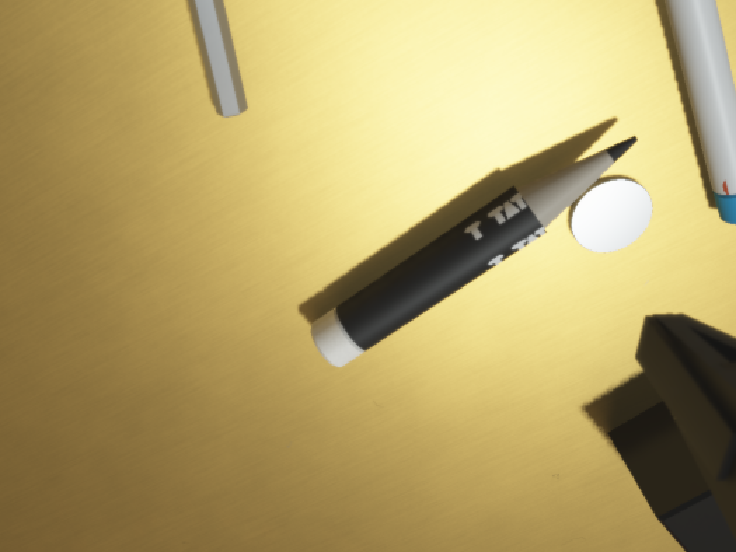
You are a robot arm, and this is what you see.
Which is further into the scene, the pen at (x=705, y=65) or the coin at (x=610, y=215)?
coin
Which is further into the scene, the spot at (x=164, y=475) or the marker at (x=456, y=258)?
spot at (x=164, y=475)
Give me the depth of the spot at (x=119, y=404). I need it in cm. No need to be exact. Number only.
22
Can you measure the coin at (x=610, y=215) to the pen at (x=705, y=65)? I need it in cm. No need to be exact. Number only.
4
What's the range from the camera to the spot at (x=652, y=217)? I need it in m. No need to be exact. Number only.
0.21
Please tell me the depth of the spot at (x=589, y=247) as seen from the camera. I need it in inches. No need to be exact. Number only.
8
